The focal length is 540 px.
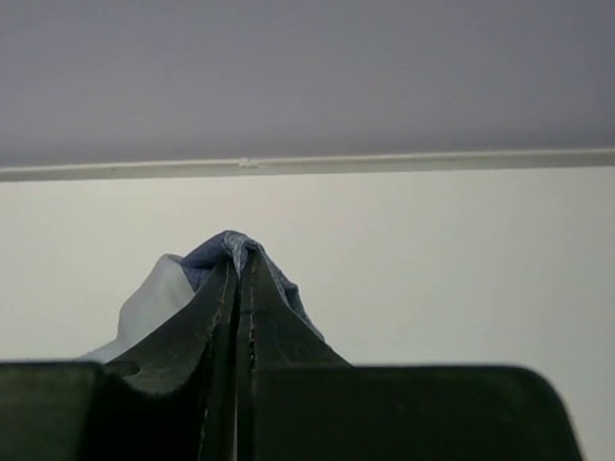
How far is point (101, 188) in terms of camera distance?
0.740 meters

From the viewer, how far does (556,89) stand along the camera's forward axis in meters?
0.615

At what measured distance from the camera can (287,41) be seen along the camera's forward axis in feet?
1.901

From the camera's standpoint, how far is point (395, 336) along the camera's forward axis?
22.25 inches

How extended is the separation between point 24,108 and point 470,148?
60.0cm

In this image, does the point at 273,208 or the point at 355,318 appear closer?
the point at 355,318

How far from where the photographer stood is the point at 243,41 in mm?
582

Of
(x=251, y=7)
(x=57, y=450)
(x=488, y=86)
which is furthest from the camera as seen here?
(x=488, y=86)

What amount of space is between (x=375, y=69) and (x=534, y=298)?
0.299 metres

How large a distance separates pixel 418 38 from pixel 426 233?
0.717 ft

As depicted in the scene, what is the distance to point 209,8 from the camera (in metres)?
0.551

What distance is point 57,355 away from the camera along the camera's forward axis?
0.592 meters

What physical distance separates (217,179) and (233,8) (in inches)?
9.57

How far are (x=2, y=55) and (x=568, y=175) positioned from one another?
0.706m

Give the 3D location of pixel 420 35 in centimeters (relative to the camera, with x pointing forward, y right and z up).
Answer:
(56.6, 11.9, 20.8)

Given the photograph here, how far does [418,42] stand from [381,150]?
17.3 cm

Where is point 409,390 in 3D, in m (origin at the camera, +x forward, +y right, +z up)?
(0.034, 0.006, -0.010)

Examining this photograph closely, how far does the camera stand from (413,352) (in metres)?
0.553

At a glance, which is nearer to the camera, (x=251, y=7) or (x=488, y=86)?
(x=251, y=7)

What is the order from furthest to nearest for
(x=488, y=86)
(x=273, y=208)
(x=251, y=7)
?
1. (x=273, y=208)
2. (x=488, y=86)
3. (x=251, y=7)

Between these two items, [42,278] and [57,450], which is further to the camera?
[42,278]

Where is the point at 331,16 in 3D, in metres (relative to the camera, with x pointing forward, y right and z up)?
(0.552, 0.025, 0.225)

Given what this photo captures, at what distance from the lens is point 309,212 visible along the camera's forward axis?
0.668 meters
